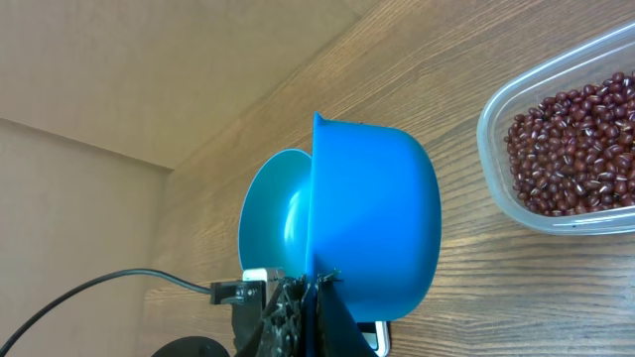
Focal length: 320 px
[INFO] depth diff the bowl seen at (268, 214) - the beans seen at (570, 149): 217 mm
[INFO] depth diff the surface at (588, 181) - the scoop seen at (377, 218): 107 mm
[INFO] depth diff the surface at (197, 144) - the surface at (553, 81): 663 mm
[INFO] depth diff the surface at (172, 293) - the surface at (460, 213): 484 mm
[INFO] depth diff the surface at (35, 112) - the surface at (464, 262): 453 mm
